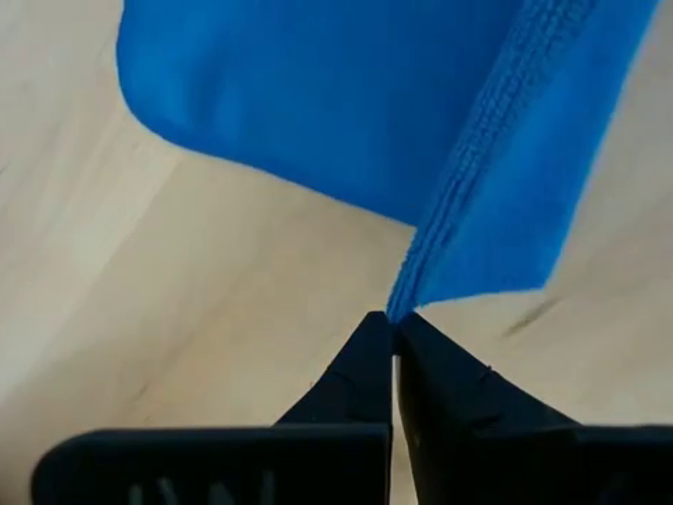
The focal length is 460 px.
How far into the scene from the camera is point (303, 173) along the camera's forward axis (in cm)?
17.0

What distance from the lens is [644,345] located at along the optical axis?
174 millimetres

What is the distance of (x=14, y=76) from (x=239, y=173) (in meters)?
0.094

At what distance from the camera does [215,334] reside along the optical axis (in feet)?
0.646

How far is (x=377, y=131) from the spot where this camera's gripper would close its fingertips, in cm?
7.3

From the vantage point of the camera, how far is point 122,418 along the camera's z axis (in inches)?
8.50

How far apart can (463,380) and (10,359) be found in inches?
8.95

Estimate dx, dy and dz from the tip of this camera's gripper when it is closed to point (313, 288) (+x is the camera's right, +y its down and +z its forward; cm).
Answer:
(-2.2, -0.6, 7.6)

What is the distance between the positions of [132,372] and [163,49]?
13.8cm

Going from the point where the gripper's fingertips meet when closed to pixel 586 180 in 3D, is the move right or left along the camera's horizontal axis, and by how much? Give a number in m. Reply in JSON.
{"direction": "right", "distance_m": 0.074}

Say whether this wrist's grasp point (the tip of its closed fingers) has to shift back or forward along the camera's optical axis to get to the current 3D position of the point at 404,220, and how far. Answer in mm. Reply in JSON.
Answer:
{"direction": "forward", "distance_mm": 60}

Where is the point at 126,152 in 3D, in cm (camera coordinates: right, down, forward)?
(-8.2, -3.9, 17.9)

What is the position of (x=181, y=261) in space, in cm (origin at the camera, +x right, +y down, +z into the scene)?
(-6.4, 0.4, 18.9)

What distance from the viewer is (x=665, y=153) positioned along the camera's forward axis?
15.5 centimetres

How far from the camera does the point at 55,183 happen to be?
186mm

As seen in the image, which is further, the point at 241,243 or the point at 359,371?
the point at 241,243

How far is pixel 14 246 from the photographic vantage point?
0.196 meters

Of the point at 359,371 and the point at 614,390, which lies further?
the point at 614,390

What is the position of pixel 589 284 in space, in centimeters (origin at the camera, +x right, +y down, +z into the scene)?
(9.7, 1.2, 17.1)

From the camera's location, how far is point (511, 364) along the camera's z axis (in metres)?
0.184

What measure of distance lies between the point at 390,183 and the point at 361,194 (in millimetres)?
13

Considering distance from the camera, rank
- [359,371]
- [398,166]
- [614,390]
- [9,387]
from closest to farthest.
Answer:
[359,371], [398,166], [614,390], [9,387]

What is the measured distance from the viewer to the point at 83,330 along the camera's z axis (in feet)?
0.671

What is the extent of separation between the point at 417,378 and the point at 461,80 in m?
0.099

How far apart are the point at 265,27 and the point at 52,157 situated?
0.331 ft

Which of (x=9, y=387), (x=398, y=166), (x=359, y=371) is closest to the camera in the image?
(x=359, y=371)
